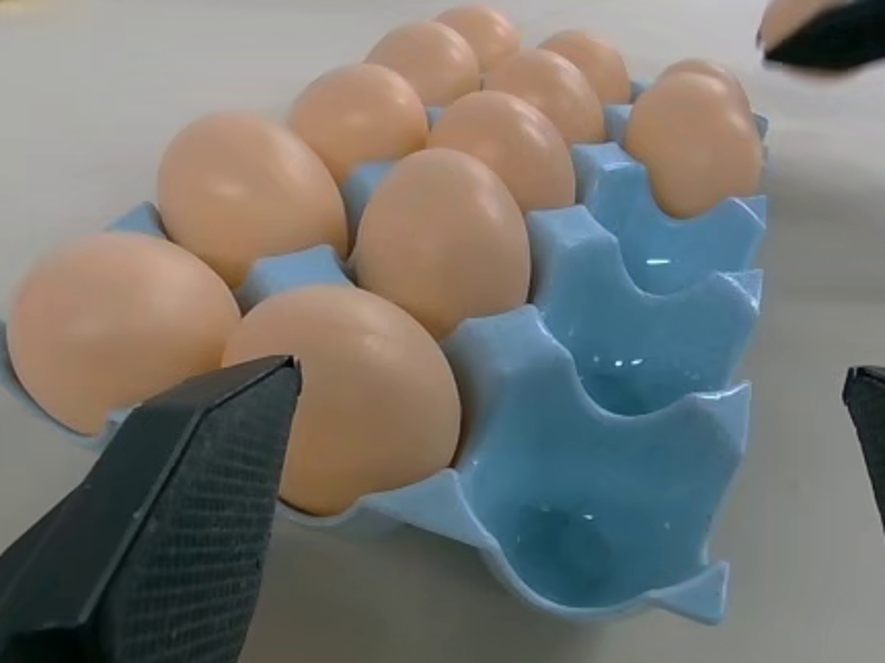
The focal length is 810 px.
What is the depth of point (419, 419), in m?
0.140
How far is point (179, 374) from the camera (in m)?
0.143
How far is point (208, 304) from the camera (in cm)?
14.9
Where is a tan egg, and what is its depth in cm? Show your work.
Location: (120, 315)
Edge pixels: (17, 373), (208, 269)
Size in pixels = √((208 - 17)² + (373 - 269)²) = 217 px
Actual size ≈ 3.7 cm
Distance = focal length · actual size / size in pixels = 810 · 3.7 / 217 = 13.8 cm
